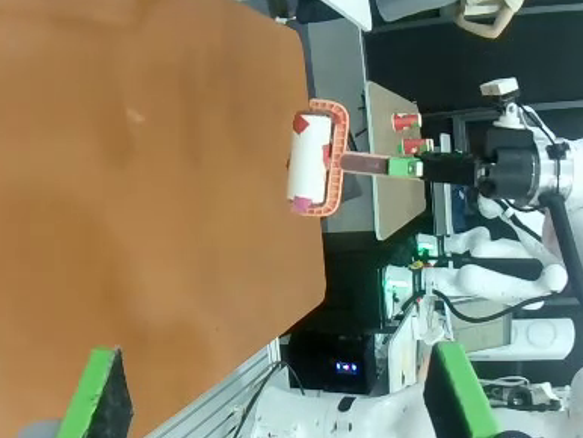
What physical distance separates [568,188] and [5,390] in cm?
64.5

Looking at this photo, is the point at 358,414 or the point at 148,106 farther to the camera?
the point at 358,414

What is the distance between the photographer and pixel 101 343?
53.4 cm

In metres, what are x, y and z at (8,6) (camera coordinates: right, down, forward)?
(-0.258, -0.194, 0.428)

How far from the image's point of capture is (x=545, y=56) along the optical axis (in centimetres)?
342.6

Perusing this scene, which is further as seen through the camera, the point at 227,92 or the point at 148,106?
the point at 227,92

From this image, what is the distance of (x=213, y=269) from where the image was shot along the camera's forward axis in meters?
0.762

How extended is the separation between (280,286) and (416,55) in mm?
3180

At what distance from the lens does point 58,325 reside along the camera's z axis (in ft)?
1.569

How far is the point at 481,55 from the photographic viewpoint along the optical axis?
3582 mm

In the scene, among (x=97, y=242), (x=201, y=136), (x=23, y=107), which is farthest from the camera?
(x=201, y=136)

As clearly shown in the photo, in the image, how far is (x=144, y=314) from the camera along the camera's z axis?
0.604 meters

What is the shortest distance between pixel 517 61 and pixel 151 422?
11.946 ft

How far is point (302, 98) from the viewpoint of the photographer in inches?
44.65

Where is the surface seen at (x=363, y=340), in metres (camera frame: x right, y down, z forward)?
(0.291, 0.491, 2.166)

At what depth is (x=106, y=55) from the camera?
0.563 m

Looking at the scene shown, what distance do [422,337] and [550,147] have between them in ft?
6.302
